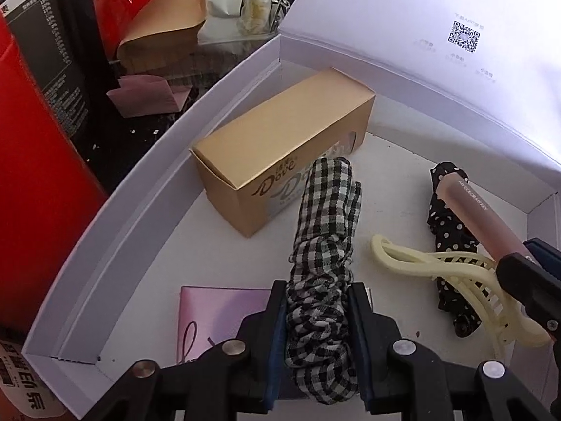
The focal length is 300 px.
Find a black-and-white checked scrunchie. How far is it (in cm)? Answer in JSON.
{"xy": [322, 253], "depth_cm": 10.9}
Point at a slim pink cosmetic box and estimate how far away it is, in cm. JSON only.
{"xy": [483, 214], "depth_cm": 12.8}
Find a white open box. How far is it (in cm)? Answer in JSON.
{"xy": [72, 273], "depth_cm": 8.9}
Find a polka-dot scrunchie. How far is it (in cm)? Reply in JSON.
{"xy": [451, 234], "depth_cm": 15.7}
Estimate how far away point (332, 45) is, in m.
0.164
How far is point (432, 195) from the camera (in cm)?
18.4
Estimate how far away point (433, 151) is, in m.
0.189
